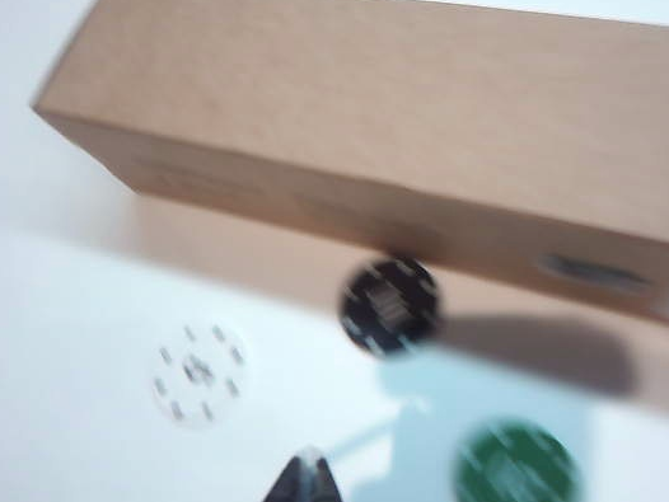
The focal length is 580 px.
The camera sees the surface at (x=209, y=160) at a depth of 18.8 cm.
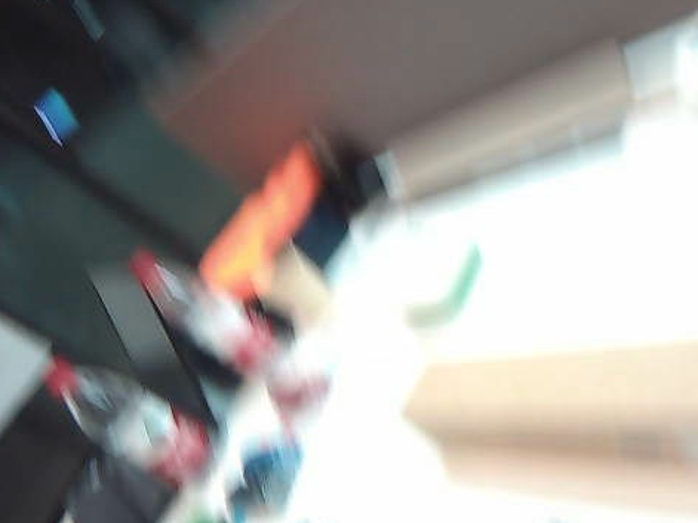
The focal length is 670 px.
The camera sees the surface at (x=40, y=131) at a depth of 218.3 cm.
